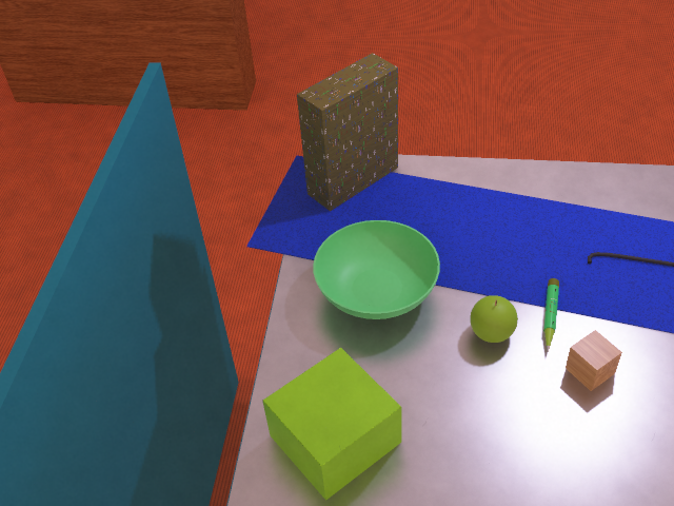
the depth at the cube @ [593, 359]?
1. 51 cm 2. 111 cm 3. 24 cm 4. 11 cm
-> 2
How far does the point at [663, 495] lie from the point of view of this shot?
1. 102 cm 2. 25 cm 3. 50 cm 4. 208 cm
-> 1
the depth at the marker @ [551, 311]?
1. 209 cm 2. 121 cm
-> 2
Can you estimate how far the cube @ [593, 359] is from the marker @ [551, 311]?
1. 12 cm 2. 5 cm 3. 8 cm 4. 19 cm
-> 1
